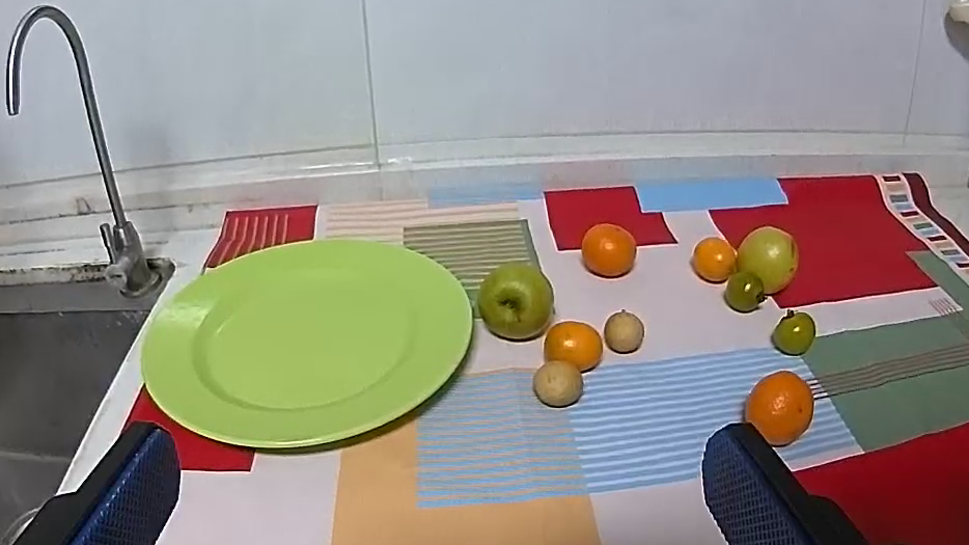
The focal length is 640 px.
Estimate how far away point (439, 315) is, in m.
0.418
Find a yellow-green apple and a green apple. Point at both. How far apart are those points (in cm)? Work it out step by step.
Yellow-green apple: pixel (768, 257), depth ~ 42.1 cm
Green apple: pixel (515, 300), depth ~ 39.7 cm
Gap in the image plane ~ 19.3 cm
Depth gap = 42.1 - 39.7 = 2.4 cm
Total distance = sqrt(gap in the image plane**2 + depth gap**2) = sqrt(19.3**2 + 2.4**2) = 19.4 cm
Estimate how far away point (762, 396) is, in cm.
30.7
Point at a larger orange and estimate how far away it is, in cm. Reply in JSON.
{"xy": [779, 407], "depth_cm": 29.9}
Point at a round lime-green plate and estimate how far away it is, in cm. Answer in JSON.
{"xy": [220, 402], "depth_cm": 35.4}
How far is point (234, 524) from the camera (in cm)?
28.8
